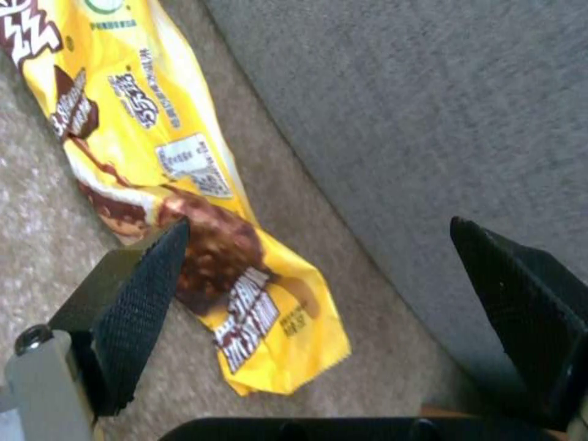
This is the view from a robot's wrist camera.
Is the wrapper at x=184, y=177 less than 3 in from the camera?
no
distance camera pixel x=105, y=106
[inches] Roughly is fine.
6
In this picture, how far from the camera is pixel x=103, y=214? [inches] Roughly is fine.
6
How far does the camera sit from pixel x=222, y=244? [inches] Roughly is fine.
6
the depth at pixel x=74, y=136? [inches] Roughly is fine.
5
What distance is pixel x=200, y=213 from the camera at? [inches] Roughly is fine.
6
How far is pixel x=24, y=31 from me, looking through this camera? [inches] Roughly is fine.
5
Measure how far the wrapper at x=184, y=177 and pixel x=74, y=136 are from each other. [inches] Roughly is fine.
2
